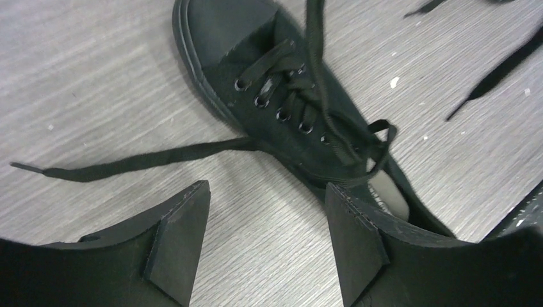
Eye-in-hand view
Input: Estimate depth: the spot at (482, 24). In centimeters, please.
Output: About 29.6cm from the camera.
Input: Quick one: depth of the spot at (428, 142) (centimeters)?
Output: Maybe 26.9cm.
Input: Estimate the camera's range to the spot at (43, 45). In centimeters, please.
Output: Close to 17.8cm.
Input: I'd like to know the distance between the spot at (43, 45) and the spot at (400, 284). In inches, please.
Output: It comes to 9.2in.
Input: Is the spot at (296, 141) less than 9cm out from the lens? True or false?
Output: false
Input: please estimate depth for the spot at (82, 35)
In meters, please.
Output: Somewhere near 0.185m.
